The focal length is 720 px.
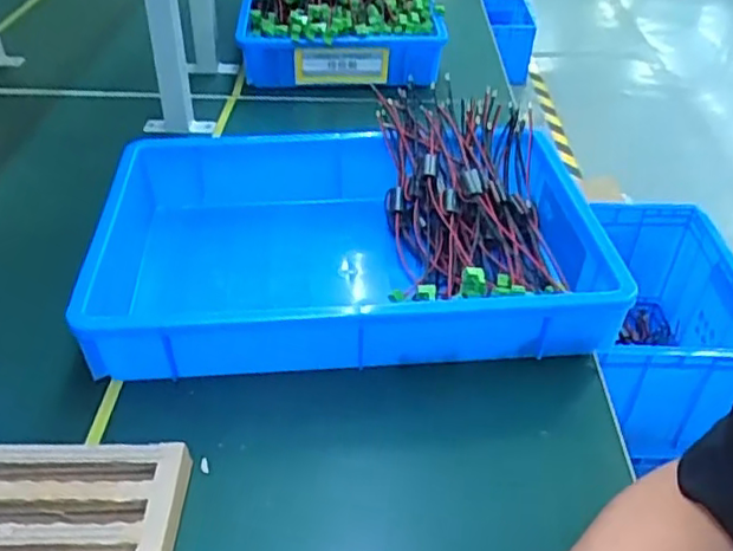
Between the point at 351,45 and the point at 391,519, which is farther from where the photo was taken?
the point at 351,45

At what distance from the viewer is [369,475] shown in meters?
0.507

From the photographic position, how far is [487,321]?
54.7cm

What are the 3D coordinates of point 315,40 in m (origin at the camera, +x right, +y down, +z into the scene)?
(-0.063, -0.285, 0.881)

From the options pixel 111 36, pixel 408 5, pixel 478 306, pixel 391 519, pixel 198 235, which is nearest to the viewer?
pixel 391 519

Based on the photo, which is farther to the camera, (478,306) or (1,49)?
(1,49)

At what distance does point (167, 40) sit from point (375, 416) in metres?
0.487

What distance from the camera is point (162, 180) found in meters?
0.710

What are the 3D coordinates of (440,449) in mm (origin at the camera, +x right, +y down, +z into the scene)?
(54, 128, 528)

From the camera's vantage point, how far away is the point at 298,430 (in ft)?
1.758

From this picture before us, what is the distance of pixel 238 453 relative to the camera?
52.3 cm

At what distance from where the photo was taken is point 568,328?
0.565m

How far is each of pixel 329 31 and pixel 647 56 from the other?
203.7 centimetres

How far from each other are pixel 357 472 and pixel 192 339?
15.5 centimetres

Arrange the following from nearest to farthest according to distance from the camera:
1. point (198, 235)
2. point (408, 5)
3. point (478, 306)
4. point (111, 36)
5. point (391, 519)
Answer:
point (391, 519), point (478, 306), point (198, 235), point (111, 36), point (408, 5)

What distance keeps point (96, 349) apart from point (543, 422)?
1.118 feet

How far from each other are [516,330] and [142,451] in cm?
28.9

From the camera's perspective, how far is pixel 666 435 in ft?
3.546

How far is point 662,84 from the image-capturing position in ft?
8.381

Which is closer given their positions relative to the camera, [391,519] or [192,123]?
[391,519]

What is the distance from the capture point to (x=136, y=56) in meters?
0.817

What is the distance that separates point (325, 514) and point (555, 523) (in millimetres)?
157

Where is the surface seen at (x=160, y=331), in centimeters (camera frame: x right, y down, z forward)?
(-15.0, 4.1, 52.2)
